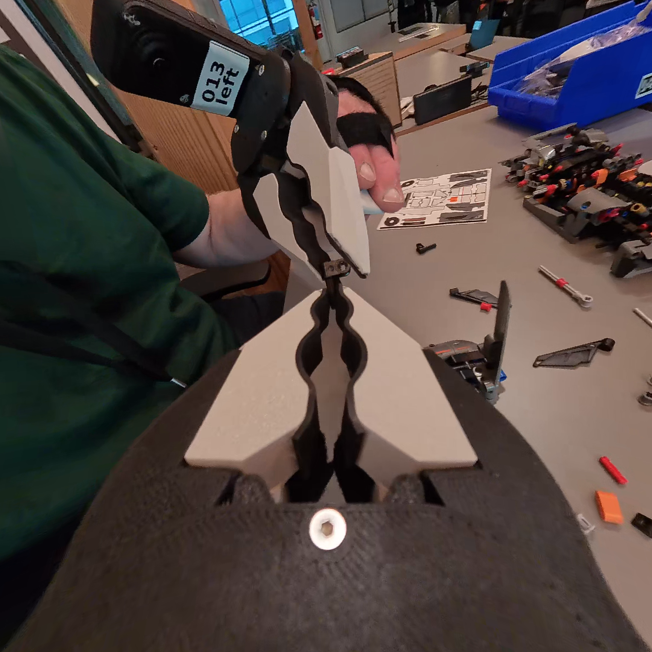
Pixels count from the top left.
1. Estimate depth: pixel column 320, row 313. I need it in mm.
~118 mm
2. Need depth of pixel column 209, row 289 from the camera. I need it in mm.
~602 mm
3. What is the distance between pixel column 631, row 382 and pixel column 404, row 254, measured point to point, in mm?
~256 mm
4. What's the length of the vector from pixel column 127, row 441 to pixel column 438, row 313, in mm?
~300 mm
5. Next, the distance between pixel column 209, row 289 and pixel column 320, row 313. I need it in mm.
~539 mm
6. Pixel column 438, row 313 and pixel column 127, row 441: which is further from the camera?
pixel column 438, row 313
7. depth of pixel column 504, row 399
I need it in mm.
~235 mm
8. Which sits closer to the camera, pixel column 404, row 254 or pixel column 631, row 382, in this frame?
pixel column 631, row 382
